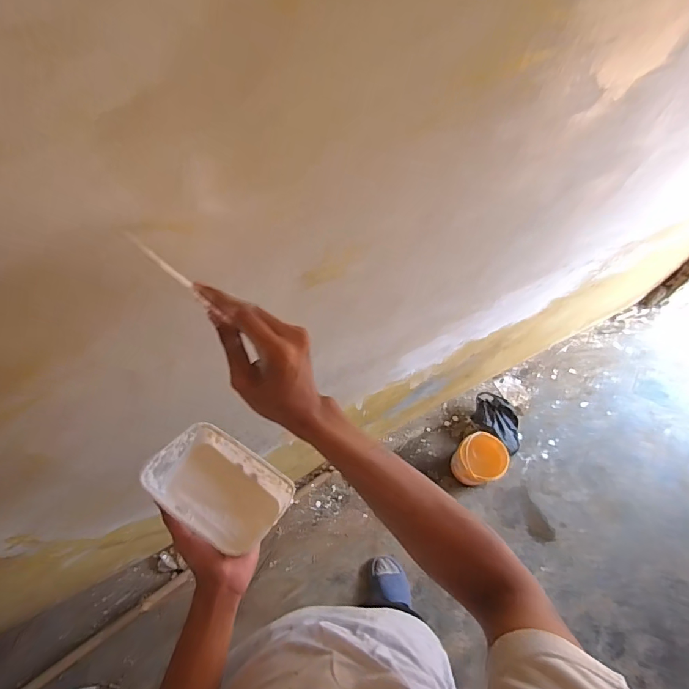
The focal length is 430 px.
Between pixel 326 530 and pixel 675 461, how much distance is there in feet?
4.193

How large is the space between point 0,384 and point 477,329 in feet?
3.354

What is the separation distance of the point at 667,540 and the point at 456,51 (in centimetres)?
179.7

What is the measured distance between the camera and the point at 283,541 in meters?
1.414

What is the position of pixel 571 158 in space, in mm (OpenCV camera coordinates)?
(328, -265, 703)

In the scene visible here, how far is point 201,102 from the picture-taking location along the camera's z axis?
0.343 meters

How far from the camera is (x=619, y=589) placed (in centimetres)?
139.4

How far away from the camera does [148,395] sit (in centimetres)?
56.4

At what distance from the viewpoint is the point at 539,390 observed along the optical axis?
1742 mm

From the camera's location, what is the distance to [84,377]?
0.497 metres

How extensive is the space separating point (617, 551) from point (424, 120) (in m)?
1.642

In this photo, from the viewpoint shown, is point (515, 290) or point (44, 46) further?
point (515, 290)

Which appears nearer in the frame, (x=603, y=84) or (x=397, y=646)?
(x=397, y=646)

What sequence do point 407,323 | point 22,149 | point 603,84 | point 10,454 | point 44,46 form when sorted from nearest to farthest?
1. point 44,46
2. point 22,149
3. point 10,454
4. point 603,84
5. point 407,323

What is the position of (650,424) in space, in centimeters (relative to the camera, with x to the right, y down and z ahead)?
(110.4, 30.9, 166.1)

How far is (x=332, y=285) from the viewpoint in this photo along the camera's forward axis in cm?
63.5

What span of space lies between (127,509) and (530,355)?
153.5 cm

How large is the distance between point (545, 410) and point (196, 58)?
5.513 ft

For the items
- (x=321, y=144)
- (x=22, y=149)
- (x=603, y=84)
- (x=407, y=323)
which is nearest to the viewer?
(x=22, y=149)

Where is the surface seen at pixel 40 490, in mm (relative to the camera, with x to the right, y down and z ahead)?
(-498, 240, 638)

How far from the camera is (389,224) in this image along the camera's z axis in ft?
1.934

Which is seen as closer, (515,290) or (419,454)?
(515,290)

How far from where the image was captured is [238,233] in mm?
469
